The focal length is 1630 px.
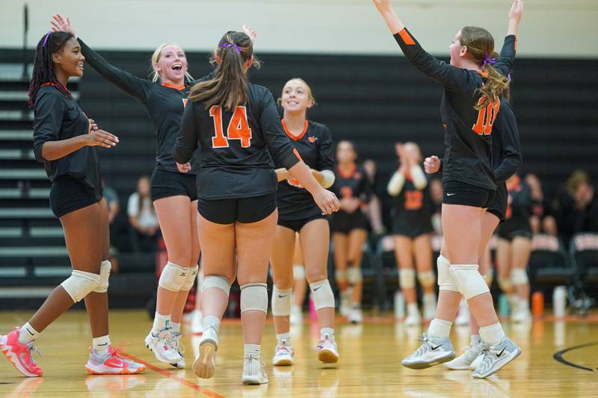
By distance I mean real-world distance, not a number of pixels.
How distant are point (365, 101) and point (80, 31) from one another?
14.2 feet

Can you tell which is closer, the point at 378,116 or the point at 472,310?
the point at 472,310

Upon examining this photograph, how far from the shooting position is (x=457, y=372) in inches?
356

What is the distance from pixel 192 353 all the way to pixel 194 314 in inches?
164

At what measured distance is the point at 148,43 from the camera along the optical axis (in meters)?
21.7

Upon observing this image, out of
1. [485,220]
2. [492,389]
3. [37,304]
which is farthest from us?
[37,304]

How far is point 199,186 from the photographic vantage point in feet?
25.0

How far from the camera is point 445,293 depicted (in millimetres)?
8937

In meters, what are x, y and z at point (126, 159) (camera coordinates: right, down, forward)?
(-2.32, -0.53, 21.95)

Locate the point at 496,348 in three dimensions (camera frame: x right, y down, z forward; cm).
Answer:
(99, 75, 819)

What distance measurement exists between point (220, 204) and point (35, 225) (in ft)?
44.5

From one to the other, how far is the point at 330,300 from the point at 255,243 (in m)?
2.17

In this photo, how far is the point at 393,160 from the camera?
910 inches

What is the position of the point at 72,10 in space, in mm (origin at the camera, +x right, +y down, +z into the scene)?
(-2923, -2444, 21031)

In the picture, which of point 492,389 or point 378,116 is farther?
point 378,116

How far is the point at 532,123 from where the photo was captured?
77.2 ft

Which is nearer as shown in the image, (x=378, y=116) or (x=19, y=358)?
(x=19, y=358)

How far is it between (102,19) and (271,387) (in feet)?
46.9

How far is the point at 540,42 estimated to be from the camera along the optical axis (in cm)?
2333

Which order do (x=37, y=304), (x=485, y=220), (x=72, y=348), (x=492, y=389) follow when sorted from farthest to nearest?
(x=37, y=304) → (x=72, y=348) → (x=485, y=220) → (x=492, y=389)

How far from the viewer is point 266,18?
73.1ft

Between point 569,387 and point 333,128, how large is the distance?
1523 centimetres

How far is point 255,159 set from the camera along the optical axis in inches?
297
